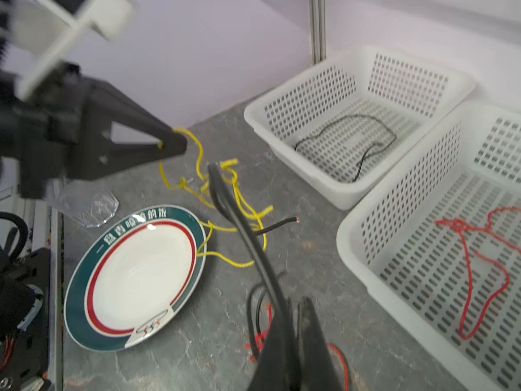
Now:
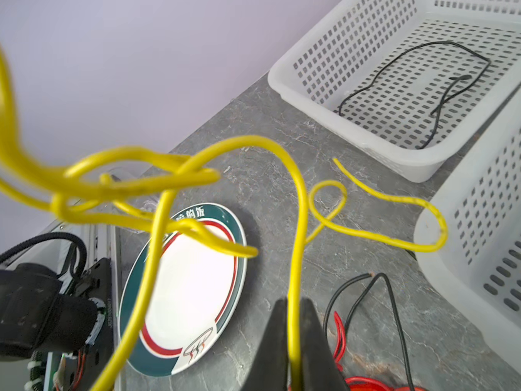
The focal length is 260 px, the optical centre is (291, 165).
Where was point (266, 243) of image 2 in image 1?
[222, 244]
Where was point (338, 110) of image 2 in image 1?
[293, 148]
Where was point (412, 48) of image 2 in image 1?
[350, 115]
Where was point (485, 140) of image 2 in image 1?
[382, 183]
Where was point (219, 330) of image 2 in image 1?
[174, 311]
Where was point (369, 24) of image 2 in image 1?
[323, 91]
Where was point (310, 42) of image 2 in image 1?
[279, 94]
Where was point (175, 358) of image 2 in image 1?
[126, 336]
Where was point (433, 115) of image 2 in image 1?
[358, 165]
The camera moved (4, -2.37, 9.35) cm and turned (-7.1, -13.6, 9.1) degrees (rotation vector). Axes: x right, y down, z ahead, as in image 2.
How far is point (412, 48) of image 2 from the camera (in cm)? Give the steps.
Match in image 1: (350, 115)
Lens distortion: small, but non-square pixels can throw off triangulation
Depth ≈ 42.6 cm
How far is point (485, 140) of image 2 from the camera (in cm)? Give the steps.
Match in image 1: (382, 183)
Lens distortion: small
Without the rotation = (382, 183) rotated by (7.1, 13.6, -9.1) degrees = (459, 129)
Disparity in x = 459 - 485 = -26 px
Pixels from centre = 459 - 291 = 168 px
Depth = (focal length × move right - pixels from centre × move ahead) / disparity = (260 × 4 - 168 × 9.35) / (-26) = (1040 - 1570.8) / (-26) = -530.8 / (-26) = 20.4 cm
